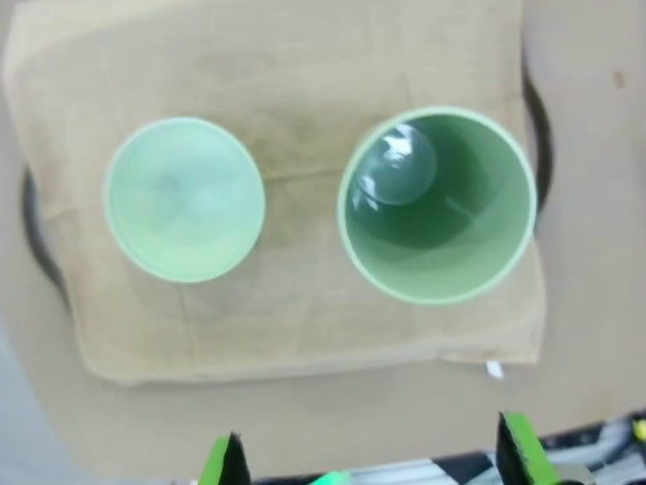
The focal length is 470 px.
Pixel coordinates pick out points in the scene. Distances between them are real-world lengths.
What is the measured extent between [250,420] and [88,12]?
39.5 centimetres

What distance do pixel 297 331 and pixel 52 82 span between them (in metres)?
0.29

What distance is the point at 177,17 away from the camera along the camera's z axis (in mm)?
310

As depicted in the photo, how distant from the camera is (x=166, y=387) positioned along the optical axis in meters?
0.42

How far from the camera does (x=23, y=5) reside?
12.42 inches

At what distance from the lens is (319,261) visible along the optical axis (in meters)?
0.37

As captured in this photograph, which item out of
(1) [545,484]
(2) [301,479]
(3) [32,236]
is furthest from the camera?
(2) [301,479]

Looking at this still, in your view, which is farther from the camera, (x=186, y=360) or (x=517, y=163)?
(x=186, y=360)

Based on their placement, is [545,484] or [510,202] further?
[510,202]

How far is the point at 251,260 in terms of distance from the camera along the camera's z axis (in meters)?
0.37

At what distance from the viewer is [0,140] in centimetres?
35.1

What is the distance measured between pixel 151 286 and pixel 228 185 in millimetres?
112

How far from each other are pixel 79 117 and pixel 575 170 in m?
0.41

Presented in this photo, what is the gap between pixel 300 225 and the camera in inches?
14.21

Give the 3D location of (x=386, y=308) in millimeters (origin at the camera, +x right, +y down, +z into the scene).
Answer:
(51, 52, 370)

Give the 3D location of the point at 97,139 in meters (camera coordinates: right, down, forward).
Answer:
(-0.181, -0.084, 0.342)

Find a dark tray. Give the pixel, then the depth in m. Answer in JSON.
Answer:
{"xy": [39, 238], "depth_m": 0.343}

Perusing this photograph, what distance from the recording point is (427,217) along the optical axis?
304mm
